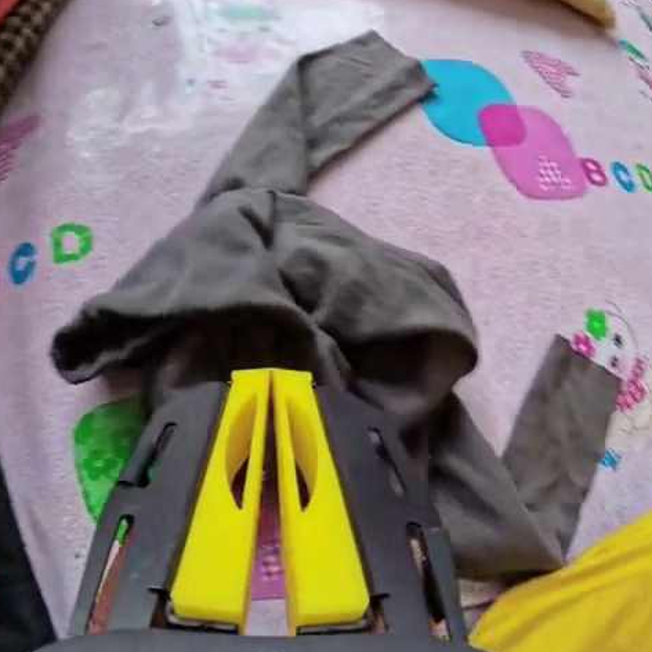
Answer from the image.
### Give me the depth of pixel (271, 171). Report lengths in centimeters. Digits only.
33.4

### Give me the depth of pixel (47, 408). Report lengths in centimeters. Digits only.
27.6

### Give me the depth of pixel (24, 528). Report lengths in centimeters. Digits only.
24.5

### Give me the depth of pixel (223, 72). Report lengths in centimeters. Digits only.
38.0

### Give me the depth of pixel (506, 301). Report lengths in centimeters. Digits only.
34.5

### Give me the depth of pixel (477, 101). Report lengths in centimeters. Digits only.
40.8

